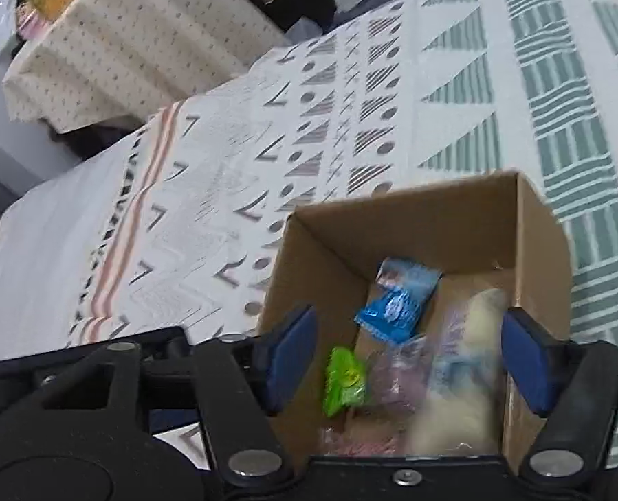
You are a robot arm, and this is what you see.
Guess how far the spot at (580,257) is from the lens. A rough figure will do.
Roughly 29 cm.
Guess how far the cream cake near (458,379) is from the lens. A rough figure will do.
Roughly 24 cm.
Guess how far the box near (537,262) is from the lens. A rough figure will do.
Roughly 22 cm.
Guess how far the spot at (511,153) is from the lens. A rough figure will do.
Roughly 37 cm.
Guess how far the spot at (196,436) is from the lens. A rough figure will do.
Roughly 43 cm.
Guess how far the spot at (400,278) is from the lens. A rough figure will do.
Roughly 33 cm.
